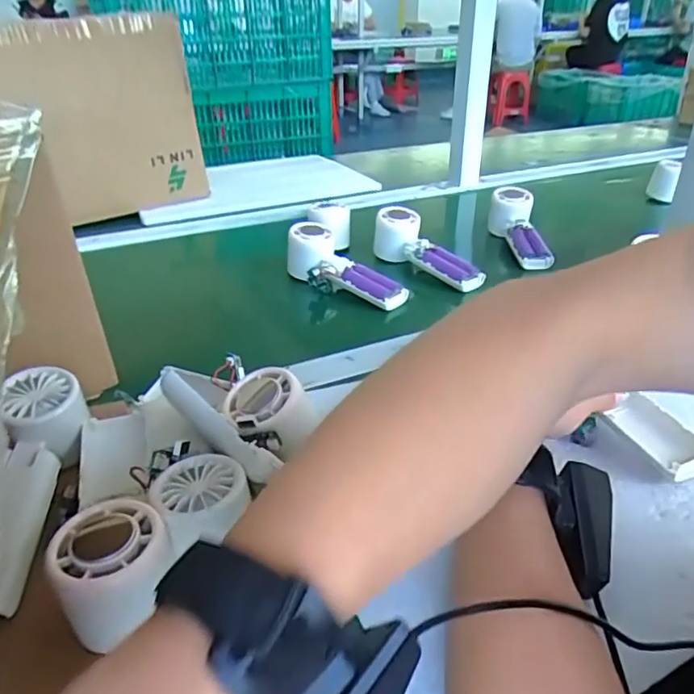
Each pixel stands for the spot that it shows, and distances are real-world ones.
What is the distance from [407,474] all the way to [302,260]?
0.495 metres

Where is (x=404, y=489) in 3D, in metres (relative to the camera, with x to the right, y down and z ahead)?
(0.020, 0.050, 0.201)

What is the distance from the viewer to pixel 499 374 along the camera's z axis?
0.773 feet

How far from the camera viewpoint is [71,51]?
2.458ft

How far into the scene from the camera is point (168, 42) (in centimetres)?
81.2

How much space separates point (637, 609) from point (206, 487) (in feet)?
0.793

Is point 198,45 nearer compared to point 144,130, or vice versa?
point 144,130

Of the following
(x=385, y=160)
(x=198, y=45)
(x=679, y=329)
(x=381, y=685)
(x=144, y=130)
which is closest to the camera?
(x=381, y=685)

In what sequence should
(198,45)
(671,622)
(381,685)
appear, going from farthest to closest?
1. (198,45)
2. (671,622)
3. (381,685)

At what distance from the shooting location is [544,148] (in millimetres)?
1435

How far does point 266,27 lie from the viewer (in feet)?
5.514

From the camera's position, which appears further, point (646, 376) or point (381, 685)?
point (646, 376)

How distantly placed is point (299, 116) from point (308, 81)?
0.123m

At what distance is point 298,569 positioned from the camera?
0.177m

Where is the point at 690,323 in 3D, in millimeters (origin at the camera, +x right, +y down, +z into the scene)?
(130, -9, 217)

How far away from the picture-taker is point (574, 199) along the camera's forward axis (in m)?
1.087

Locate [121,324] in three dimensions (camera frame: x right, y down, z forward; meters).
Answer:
(-0.319, -0.031, 0.811)

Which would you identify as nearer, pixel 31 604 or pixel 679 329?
pixel 679 329

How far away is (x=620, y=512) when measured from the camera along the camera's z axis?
36.0 cm

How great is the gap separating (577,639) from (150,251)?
0.732m

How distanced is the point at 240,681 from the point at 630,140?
5.873 feet

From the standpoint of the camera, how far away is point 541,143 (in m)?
1.449

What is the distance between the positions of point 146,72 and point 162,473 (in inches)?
26.94
